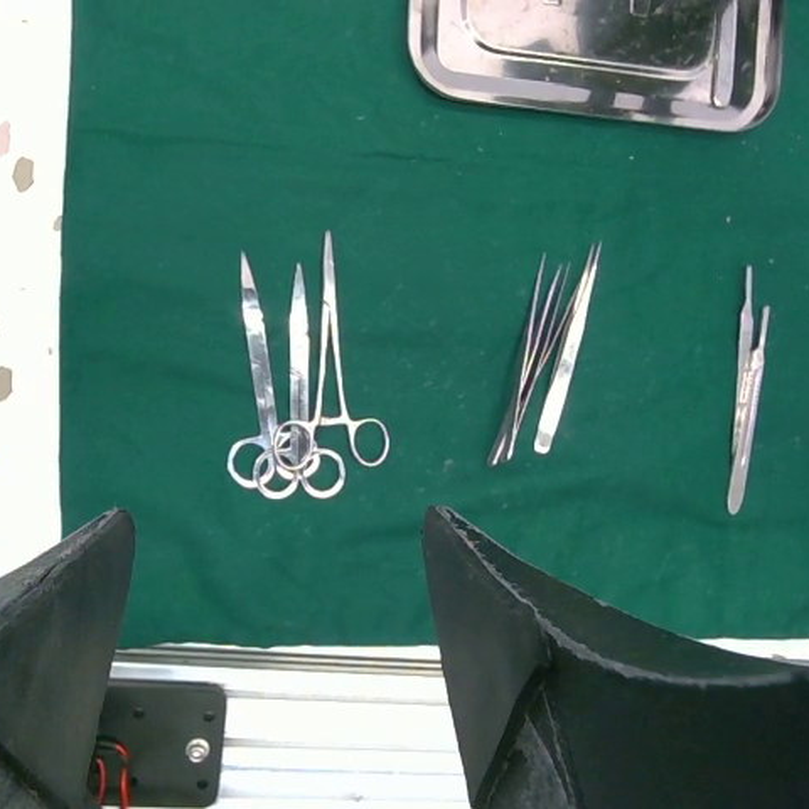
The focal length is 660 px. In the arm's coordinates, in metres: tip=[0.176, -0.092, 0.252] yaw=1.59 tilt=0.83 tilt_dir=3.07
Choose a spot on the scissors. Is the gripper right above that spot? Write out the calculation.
Scissors: at (295, 428)
Where the gripper would land: (254, 446)
Gap right in the picture: about 0.024 m
Gap up in the picture: about 0.011 m
Picture right, in the arm's axes = (cos(yaw), sin(yaw)) = (cos(1.59), sin(1.59)) = (-0.019, 1.000)
Picture up, in the arm's axes = (-sin(yaw), cos(yaw)) = (-1.000, -0.019)
Move = gap right * picture right + gap up * picture up = 0.024 * (-0.019, 1.000) + 0.011 * (-1.000, -0.019) = (-0.011, 0.024) m
New position = tip + move = (0.176, -0.092) + (-0.011, 0.024) = (0.165, -0.068) m
Distance to move = sqrt((-0.011)^2 + 0.024^2) = 0.026 m
Lined up (within 0.02 m)? 0.026 >= 0.02, so no
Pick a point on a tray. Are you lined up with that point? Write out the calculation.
Tray: at (678, 63)
Where the gripper would land: (254, 446)
Gap right in the picture: about 0.271 m
Gap up in the picture: about 0.246 m
Picture right, in the arm's axes = (cos(yaw), sin(yaw)) = (cos(1.59), sin(1.59)) = (-0.019, 1.000)
Picture up, in the arm's axes = (-sin(yaw), cos(yaw)) = (-1.000, -0.019)
Move = gap right * picture right + gap up * picture up = 0.271 * (-0.019, 1.000) + 0.246 * (-1.000, -0.019) = (-0.251, 0.266) m
New position = tip + move = (0.176, -0.092) + (-0.251, 0.266) = (-0.075, 0.174) m
Distance to move = sqrt((-0.251)^2 + 0.266^2) = 0.366 m
Lined up (within 0.02 m)? 0.366 >= 0.02, so no
